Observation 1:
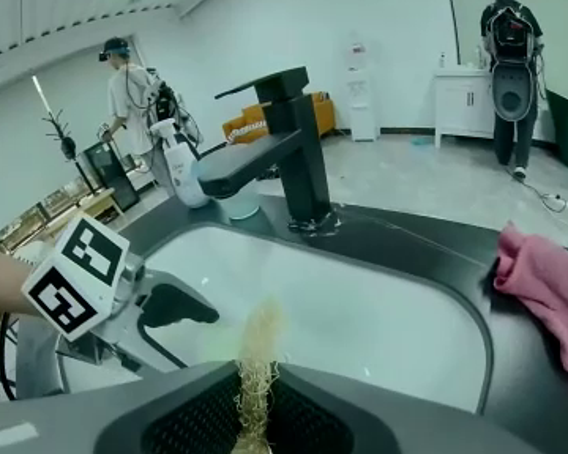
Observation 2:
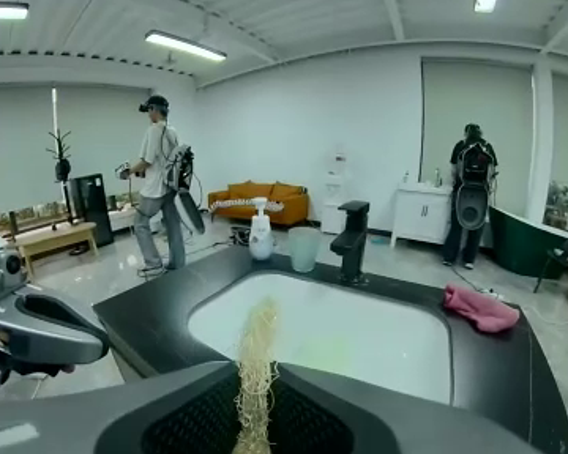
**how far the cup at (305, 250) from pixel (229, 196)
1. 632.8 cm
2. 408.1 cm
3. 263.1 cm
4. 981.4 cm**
2

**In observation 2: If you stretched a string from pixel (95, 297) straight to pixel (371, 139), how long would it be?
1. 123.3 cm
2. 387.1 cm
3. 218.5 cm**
2

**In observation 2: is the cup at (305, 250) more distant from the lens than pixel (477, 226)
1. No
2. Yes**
1

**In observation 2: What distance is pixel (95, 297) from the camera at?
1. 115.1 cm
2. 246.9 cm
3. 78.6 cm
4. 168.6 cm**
4

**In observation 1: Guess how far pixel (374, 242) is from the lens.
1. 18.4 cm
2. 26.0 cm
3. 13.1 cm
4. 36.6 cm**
2

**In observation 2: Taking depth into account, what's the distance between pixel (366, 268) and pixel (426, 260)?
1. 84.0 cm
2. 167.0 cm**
1

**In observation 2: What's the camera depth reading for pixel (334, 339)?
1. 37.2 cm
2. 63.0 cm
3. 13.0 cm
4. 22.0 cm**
1

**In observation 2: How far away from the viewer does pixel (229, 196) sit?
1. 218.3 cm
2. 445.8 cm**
2

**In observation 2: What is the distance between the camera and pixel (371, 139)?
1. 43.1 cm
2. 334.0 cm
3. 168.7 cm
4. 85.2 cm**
2

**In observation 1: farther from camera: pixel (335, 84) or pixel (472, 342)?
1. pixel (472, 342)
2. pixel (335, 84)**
2

